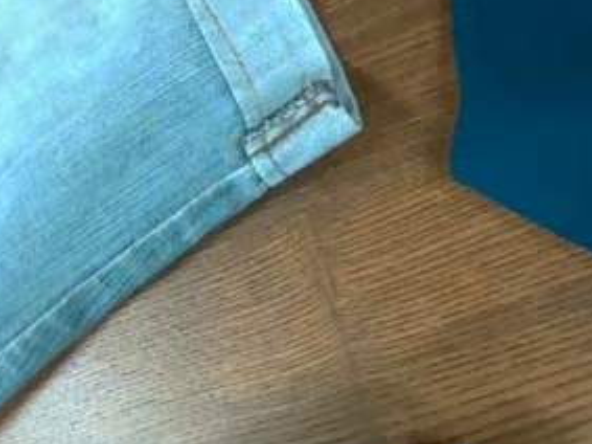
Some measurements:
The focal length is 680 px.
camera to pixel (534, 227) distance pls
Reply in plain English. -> The distance between the camera and pixel (534, 227) comes out to 7.9 inches.
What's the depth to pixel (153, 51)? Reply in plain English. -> Pixel (153, 51) has a depth from the camera of 9.6 inches.
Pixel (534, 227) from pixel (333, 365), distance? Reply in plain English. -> The actual distance between pixel (534, 227) and pixel (333, 365) is close to 3.0 inches.
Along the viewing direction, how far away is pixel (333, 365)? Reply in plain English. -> Pixel (333, 365) appears at a camera distance of 8.4 inches.
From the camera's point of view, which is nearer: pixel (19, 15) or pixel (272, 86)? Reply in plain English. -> In the depth comparison of pixel (19, 15) and pixel (272, 86), the closer one is pixel (272, 86).
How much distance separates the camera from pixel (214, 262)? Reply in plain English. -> Looking through the camera, pixel (214, 262) is about 9.1 inches away.
